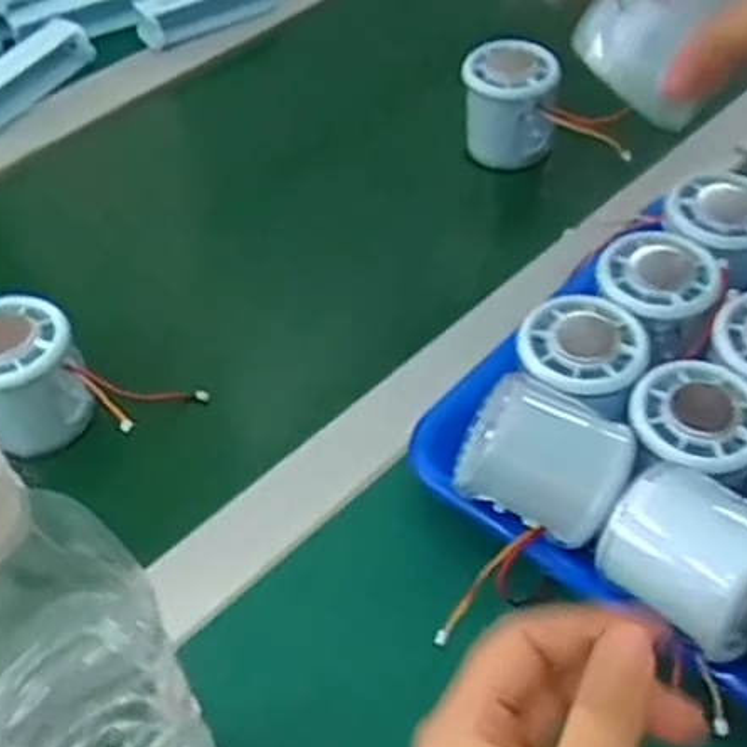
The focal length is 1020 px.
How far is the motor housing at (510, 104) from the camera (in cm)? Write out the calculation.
Edge pixels: (510, 38), (510, 171)
Real size ≈ 8.2 cm
Size in the image = 171 - 38 = 133 px
Depth = focal length × real size / size in the image = 1020 × 8.2 / 133 = 62.9 cm
